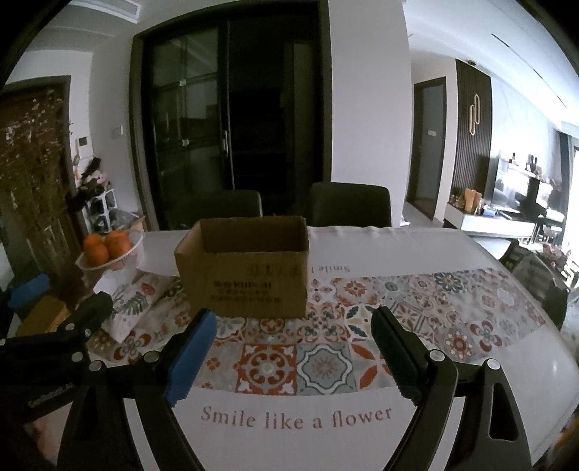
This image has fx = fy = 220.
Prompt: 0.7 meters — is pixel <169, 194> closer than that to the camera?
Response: No

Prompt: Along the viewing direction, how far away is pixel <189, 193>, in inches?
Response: 65.3 inches

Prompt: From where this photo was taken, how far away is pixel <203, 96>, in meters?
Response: 1.269 meters

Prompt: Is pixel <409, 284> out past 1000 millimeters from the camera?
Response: No

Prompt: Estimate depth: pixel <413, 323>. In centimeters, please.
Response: 38.2 centimeters

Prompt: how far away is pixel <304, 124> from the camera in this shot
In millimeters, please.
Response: 1503 millimeters

